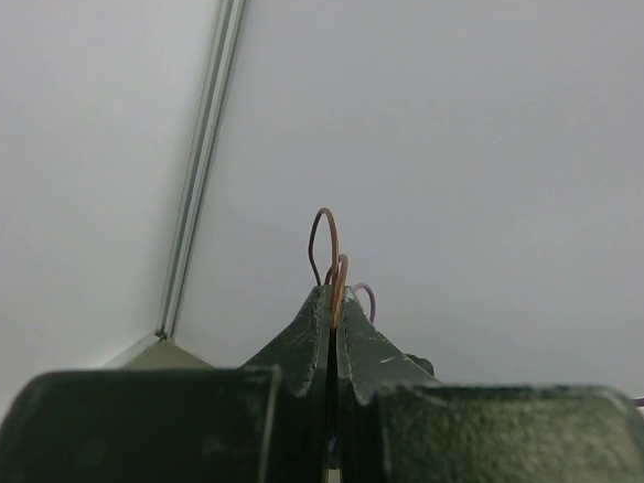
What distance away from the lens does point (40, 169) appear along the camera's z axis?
493 mm

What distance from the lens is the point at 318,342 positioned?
94mm

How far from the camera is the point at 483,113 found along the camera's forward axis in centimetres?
58.2

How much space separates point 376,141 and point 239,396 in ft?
2.094

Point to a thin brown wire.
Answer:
[334, 237]

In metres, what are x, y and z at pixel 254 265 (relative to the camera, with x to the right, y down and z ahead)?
(-0.123, 0.043, 0.786)

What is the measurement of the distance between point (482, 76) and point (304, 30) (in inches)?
10.44

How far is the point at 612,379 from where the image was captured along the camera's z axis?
62.4 centimetres

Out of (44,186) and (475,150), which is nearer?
(44,186)

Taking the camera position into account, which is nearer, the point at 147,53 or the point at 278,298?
the point at 147,53

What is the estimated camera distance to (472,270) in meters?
0.649

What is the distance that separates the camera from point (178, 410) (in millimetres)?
32

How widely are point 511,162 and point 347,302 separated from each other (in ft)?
1.785

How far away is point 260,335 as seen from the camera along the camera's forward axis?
826 millimetres

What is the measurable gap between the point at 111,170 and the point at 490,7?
0.548 meters

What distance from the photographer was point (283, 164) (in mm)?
708

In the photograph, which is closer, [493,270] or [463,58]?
[463,58]

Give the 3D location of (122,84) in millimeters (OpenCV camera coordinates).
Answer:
(-255, -201, 552)
